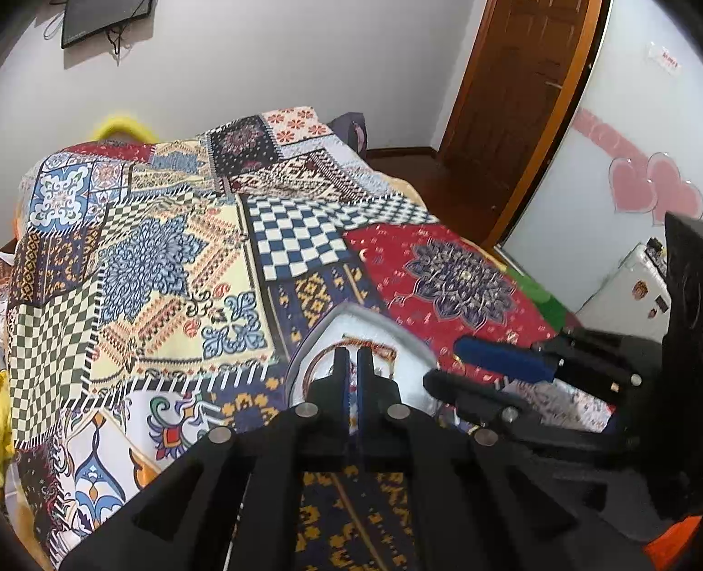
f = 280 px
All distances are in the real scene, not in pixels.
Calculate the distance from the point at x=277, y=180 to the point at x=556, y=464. 0.529 metres
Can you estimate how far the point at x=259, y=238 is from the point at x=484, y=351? 0.215 metres
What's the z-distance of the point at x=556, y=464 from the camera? 0.062 metres
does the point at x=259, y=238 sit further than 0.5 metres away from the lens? No
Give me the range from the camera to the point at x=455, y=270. 0.263 metres
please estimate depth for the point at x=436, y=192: 1.654 metres
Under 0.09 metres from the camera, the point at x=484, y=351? No
